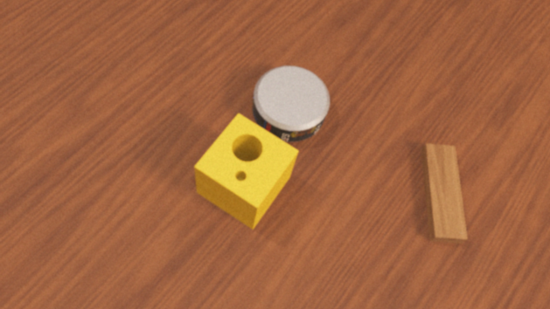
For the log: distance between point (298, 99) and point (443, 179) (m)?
approximately 0.182 m
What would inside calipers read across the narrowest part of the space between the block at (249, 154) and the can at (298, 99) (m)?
approximately 0.028 m
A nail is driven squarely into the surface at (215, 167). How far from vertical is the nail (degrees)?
approximately 0 degrees
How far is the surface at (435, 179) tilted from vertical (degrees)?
approximately 90 degrees
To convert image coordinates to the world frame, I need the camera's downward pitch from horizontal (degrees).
approximately 63 degrees
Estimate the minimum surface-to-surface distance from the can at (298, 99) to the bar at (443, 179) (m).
approximately 0.117 m
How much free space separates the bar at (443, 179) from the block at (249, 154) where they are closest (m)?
approximately 0.152 m
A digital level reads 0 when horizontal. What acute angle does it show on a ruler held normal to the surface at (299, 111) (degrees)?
approximately 90 degrees
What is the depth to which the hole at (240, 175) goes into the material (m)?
approximately 0.018 m
